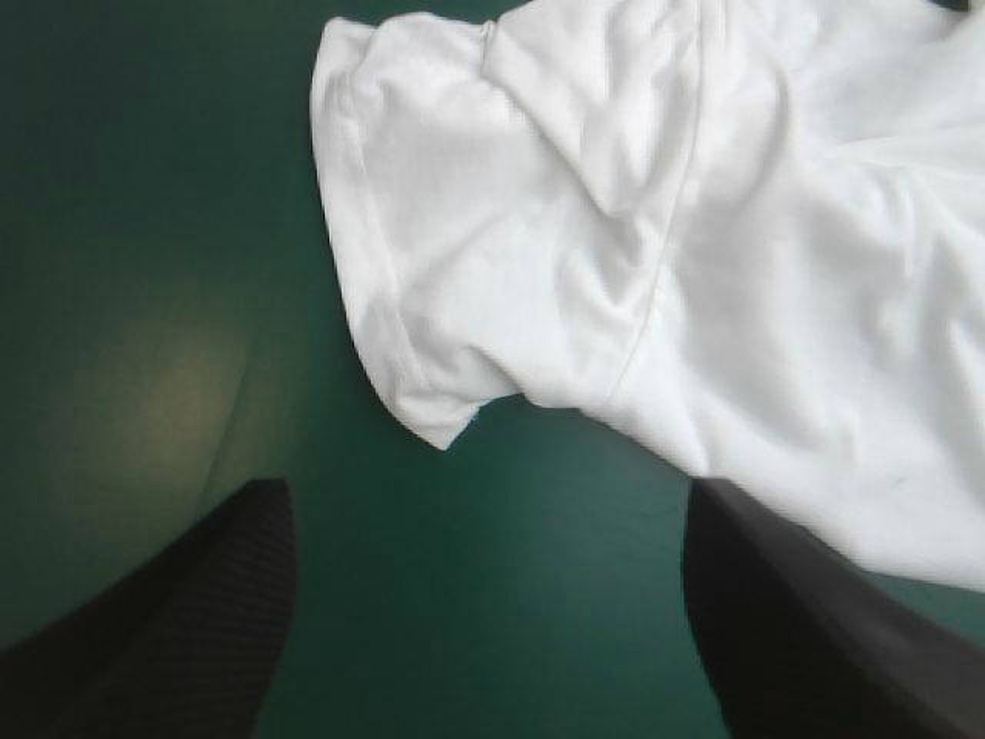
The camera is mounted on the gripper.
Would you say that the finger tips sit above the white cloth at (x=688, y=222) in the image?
No.
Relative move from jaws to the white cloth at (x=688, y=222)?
It's 79mm right, 6mm up and 192mm forward.
